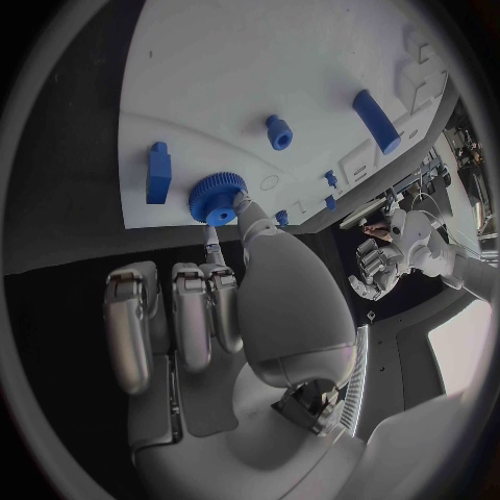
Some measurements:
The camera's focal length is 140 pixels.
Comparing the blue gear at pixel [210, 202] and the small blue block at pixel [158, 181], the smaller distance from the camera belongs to the small blue block.
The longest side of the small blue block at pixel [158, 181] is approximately 31 mm.
